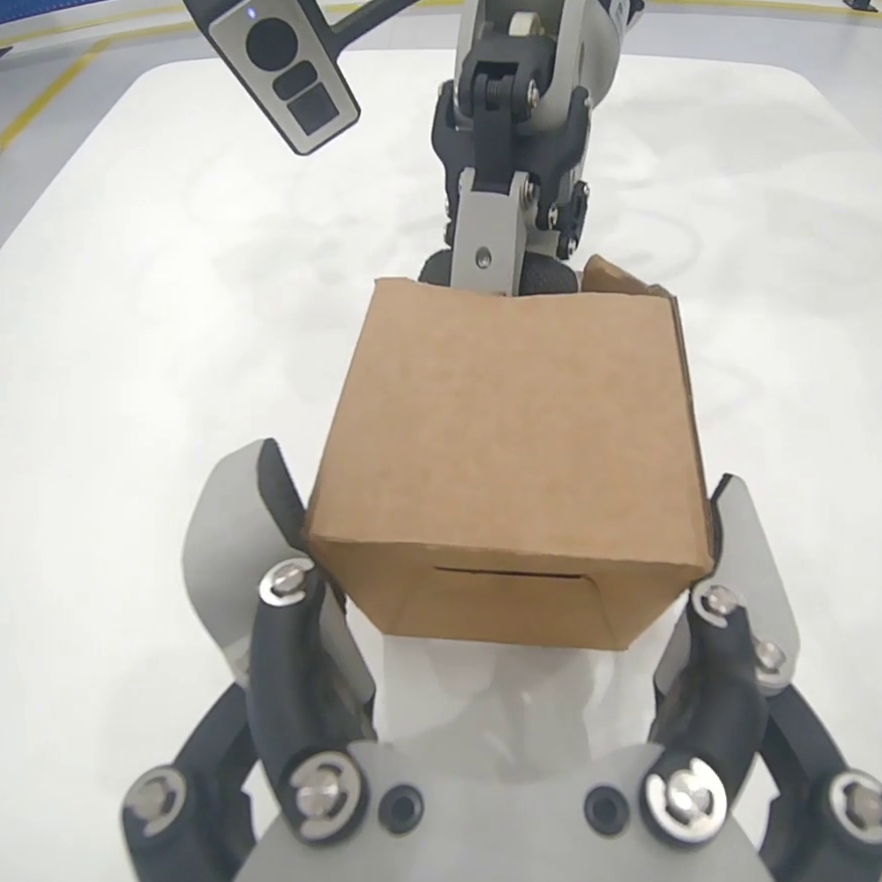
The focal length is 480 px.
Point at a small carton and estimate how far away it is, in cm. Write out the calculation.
Pixel: (510, 424)
Opposite edges: (322, 453), (703, 478)
Span in pixels = sqrt((703 - 322)^2 + (478 - 453)^2) = 382 px
Physical span ≈ 7.7 cm
Distance = focal length * physical span / span in pixels = 480 * 7.7 / 382 = 9.7 cm
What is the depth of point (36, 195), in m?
1.387
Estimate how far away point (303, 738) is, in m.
0.063
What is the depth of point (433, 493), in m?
0.094
